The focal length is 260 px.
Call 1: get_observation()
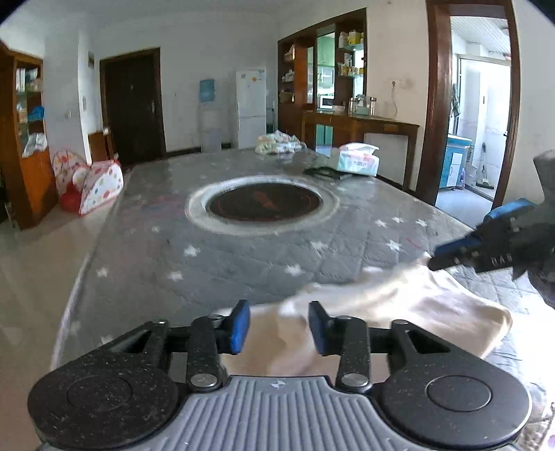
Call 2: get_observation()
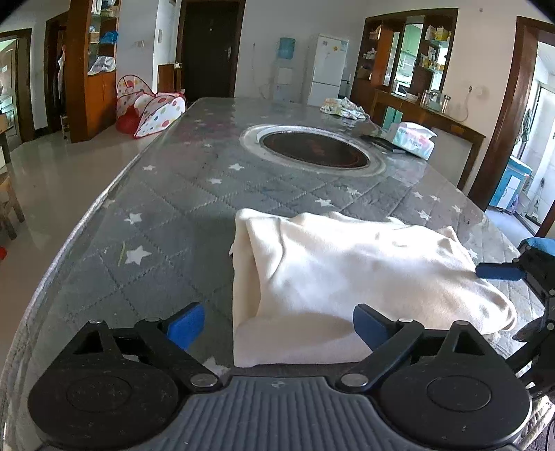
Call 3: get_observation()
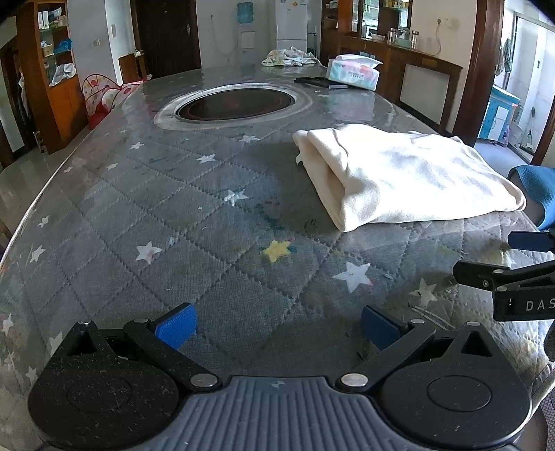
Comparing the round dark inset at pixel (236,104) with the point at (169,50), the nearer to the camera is the round dark inset at pixel (236,104).
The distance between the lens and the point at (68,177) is 1.0 feet.
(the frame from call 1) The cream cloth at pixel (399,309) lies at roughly 0.7 feet from the camera.
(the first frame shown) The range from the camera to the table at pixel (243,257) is 1.1 feet.
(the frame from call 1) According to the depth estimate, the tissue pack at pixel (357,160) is 2.1 feet from the camera.
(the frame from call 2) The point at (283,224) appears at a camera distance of 0.8 feet.
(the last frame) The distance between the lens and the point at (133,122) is 1.4 feet.
